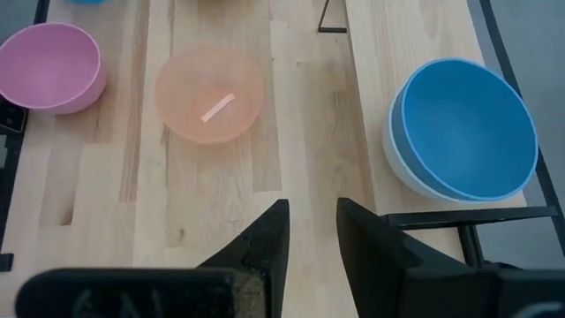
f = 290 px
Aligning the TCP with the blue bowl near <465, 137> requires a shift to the right.
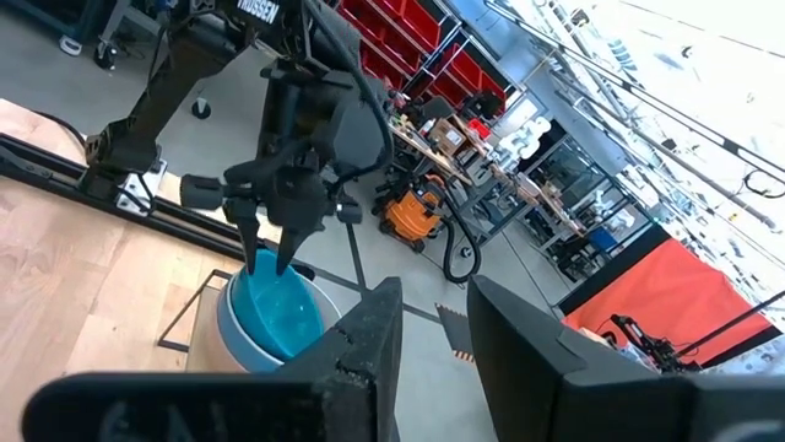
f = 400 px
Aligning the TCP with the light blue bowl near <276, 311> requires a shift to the left.
